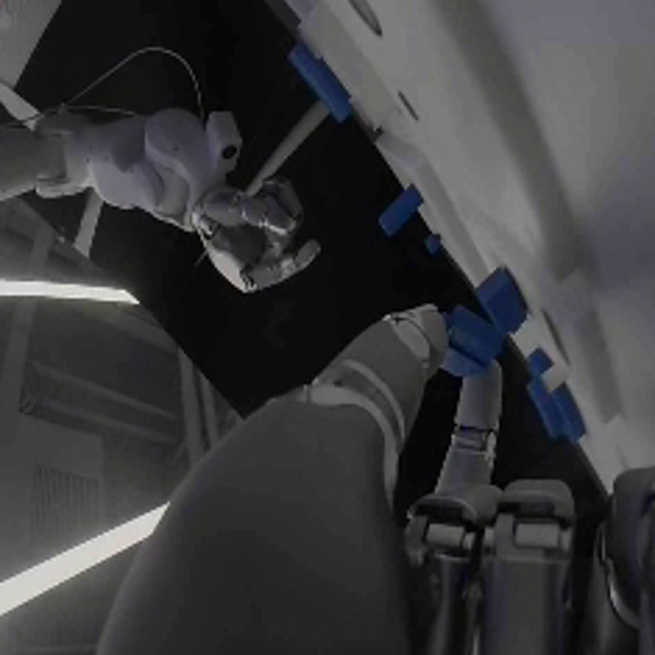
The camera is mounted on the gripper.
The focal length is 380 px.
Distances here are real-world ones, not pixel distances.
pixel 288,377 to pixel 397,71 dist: 1.37 m
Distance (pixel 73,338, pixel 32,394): 0.56 m
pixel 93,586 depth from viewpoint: 1.89 m
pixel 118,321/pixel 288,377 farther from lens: pixel 118,321
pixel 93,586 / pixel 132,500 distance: 0.59 m
